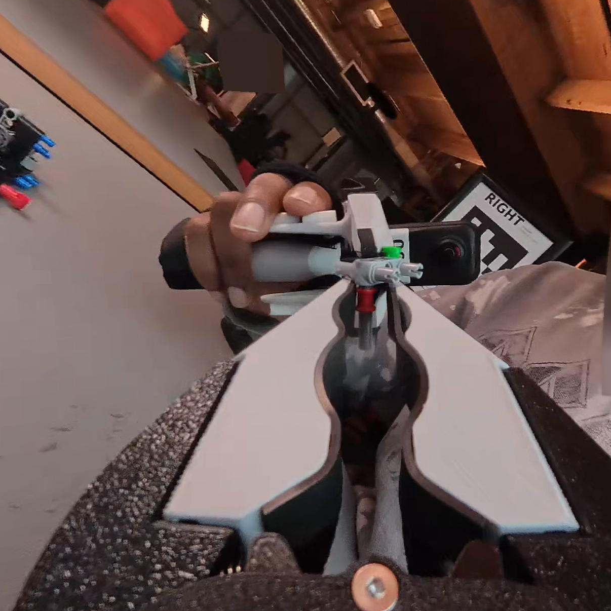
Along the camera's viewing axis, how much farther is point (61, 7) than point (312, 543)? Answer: 71.9 cm
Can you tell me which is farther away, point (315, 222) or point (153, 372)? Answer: Point (153, 372)
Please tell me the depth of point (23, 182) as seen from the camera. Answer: 34.1 cm
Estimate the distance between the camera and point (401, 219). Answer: 141.4 cm
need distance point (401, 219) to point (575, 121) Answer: 403.1 cm
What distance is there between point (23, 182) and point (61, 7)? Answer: 85.9 cm
